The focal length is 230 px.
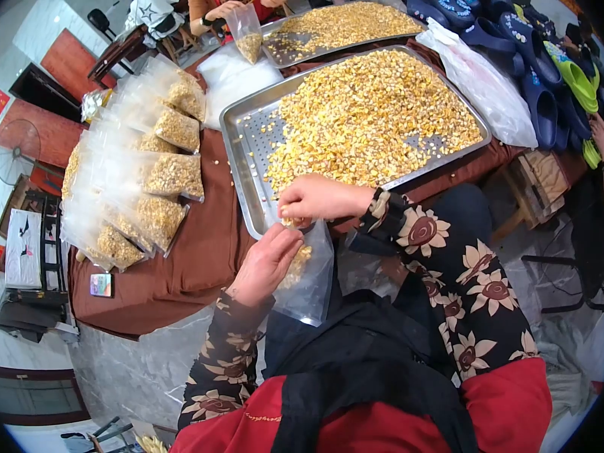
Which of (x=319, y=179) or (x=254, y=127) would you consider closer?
(x=319, y=179)

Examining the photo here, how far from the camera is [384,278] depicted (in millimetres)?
1042

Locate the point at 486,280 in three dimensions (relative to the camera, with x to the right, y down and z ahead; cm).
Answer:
(23.3, 7.1, 22.0)

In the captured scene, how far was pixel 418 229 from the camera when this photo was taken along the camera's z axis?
257 mm

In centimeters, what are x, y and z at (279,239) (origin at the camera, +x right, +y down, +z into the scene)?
(-3.0, 1.7, 30.9)

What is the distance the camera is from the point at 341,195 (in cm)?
27.1

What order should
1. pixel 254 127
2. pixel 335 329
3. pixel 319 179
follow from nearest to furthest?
pixel 319 179 < pixel 335 329 < pixel 254 127

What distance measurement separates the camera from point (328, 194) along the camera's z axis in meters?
0.277

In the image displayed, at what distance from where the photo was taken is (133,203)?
1.582ft

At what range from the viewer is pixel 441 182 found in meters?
0.413

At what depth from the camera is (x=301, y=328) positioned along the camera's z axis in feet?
1.434

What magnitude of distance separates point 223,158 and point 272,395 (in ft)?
1.730

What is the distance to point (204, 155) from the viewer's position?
0.573m

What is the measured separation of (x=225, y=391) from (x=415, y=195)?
0.476 metres

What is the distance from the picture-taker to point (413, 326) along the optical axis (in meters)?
0.338

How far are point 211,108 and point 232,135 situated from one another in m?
0.165

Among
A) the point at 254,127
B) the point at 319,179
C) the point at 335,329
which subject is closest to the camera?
the point at 319,179

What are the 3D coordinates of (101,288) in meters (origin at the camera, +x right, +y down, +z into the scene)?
(-0.685, 0.226, 0.556)

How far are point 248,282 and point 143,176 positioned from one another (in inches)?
16.39

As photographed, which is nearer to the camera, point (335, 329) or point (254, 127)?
point (335, 329)

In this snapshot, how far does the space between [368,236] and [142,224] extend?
1.651 ft

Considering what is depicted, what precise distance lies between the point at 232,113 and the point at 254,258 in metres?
0.444
